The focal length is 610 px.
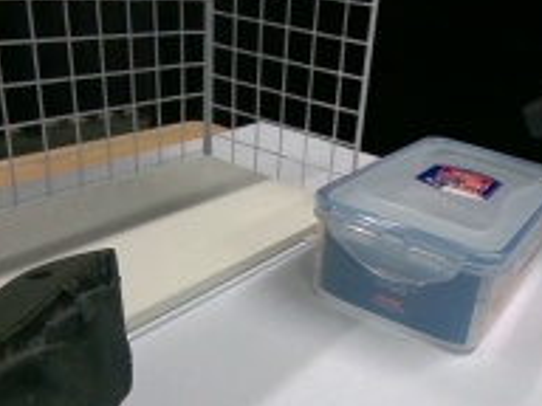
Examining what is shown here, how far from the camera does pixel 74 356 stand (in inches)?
3.14

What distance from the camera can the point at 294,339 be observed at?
0.341m

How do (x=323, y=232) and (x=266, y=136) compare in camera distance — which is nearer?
(x=323, y=232)

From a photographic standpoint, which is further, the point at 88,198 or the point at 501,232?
the point at 88,198

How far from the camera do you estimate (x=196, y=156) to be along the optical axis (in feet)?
1.856

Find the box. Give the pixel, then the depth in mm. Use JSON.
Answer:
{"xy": [441, 238], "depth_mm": 319}

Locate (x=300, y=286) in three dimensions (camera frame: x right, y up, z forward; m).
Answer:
(0.020, -0.055, 0.398)

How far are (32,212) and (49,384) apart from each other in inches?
15.12

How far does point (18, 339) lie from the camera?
71 millimetres

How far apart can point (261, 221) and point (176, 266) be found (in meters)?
0.089

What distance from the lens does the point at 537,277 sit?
43.1 cm

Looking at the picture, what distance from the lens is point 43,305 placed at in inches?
3.00

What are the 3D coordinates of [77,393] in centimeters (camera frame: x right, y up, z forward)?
(-2.4, -2.4, 8.0)

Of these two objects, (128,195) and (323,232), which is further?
(128,195)

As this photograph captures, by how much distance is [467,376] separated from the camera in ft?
1.036

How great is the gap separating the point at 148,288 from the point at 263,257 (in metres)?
0.087

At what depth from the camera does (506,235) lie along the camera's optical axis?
32.3 cm

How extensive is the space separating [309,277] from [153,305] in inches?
4.37
